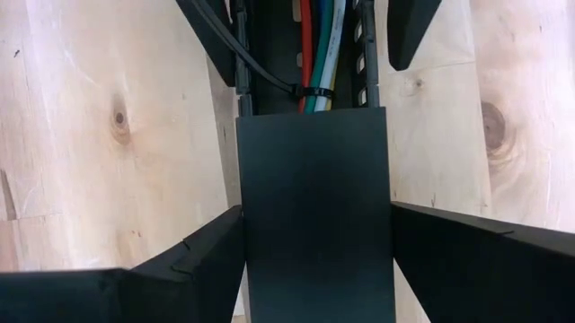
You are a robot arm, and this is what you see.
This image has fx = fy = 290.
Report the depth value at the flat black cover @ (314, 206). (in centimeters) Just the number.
9.9
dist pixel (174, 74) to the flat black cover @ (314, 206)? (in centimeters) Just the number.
10.3
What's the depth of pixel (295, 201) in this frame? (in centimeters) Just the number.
9.9
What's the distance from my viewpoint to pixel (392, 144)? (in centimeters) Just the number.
14.5
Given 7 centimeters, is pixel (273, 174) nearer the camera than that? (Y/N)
N
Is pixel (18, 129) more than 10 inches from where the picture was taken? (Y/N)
N
